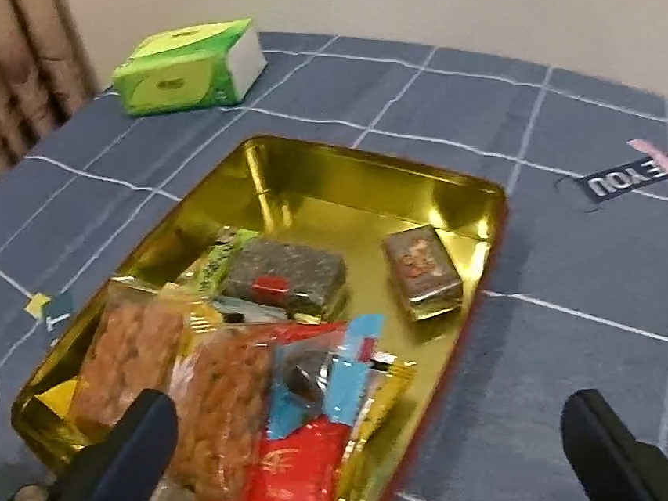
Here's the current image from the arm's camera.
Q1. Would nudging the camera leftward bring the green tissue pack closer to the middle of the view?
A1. Yes

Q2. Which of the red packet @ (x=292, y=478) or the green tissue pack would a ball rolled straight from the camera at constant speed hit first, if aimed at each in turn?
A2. The red packet

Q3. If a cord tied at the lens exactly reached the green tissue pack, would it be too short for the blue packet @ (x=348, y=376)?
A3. No

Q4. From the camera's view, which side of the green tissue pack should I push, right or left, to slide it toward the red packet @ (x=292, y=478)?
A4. Left

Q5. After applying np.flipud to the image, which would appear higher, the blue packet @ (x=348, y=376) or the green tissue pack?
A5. The blue packet

